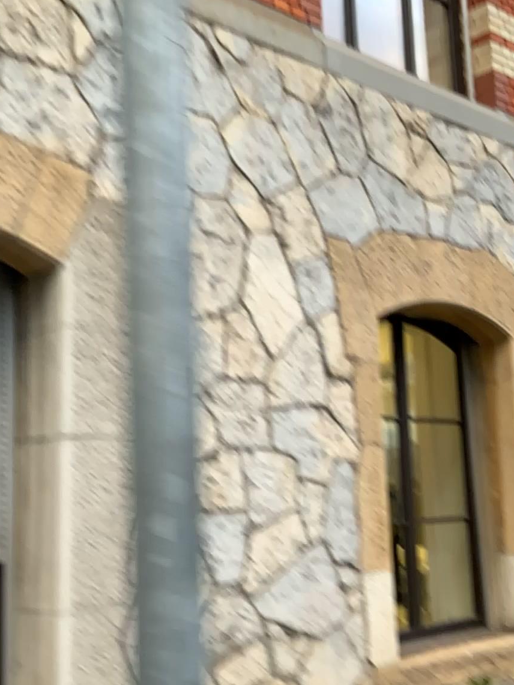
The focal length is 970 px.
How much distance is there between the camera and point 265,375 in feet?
15.0

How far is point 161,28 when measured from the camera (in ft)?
3.67

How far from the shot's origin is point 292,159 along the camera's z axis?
16.3 ft

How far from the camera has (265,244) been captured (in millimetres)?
4697

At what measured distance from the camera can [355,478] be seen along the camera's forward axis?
493 centimetres

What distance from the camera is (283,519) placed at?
14.9 feet

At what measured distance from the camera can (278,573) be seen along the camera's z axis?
4495 mm

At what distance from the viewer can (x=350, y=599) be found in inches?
188
